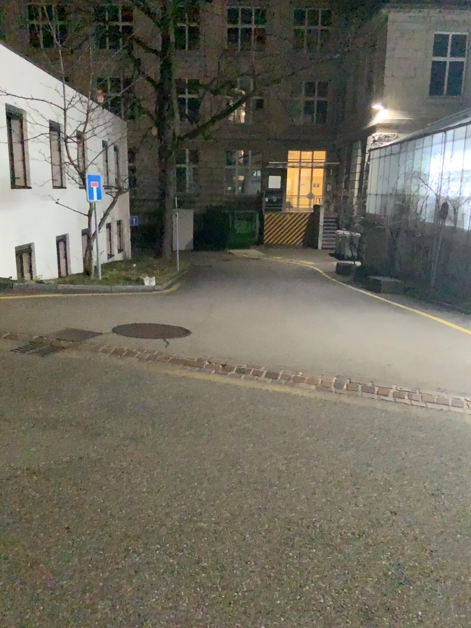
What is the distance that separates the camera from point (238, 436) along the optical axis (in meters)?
3.72

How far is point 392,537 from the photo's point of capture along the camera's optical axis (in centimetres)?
267

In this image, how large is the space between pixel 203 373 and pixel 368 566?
2.68 metres

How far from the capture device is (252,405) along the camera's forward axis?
14.1 feet

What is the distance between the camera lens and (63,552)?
242 cm

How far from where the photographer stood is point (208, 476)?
125 inches

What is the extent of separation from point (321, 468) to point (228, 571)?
1140 mm

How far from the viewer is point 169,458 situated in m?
3.34

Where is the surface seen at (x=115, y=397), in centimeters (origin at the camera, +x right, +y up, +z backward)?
(-97, -74, -426)

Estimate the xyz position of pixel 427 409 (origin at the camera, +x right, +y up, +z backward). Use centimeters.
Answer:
(160, -85, -433)

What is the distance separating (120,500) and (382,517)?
1430 millimetres

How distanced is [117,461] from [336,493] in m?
1.35

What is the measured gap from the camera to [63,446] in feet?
11.2

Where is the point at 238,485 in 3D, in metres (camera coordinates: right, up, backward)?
(0.02, -1.05, -3.08)

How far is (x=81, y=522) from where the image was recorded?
2.64 meters

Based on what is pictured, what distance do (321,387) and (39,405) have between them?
7.83 ft

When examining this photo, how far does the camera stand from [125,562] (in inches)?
93.6
